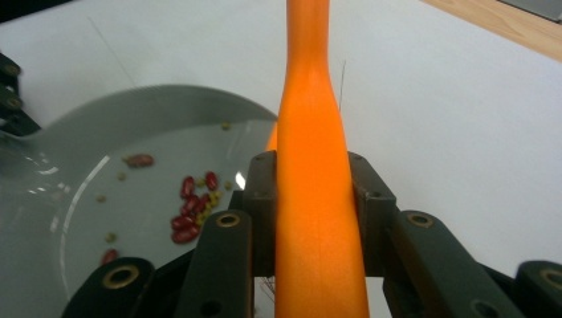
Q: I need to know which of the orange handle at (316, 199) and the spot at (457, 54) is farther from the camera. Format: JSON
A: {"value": "spot at (457, 54)"}
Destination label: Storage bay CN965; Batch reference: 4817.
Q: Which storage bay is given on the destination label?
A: The destination label gives storage bay CN965.
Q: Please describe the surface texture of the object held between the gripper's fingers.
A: The held object has a smooth, plain surface.
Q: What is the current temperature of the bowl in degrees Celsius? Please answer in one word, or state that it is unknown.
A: Unknown
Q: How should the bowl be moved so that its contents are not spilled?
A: Slowly, keeping it level.
